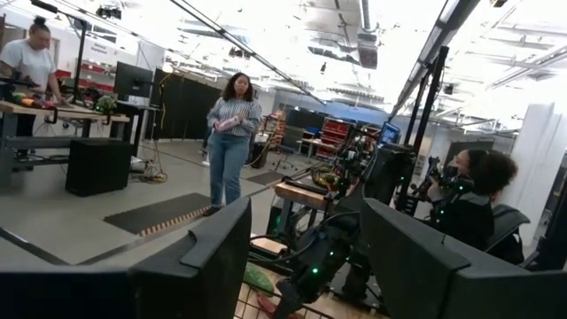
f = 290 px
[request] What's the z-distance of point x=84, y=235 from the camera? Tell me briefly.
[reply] It's roughly 2.37 m from the lens.
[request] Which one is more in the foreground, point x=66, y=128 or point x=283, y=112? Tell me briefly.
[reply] Point x=66, y=128 is closer to the camera.
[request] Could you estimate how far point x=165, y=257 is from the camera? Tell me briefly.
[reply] I'd say 0.06 m.
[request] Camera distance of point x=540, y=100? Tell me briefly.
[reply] Looks like 3.95 m.
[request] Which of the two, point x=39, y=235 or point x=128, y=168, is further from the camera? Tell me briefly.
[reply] It would be point x=128, y=168.
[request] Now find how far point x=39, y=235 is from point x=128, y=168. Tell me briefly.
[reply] Around 1.44 m.
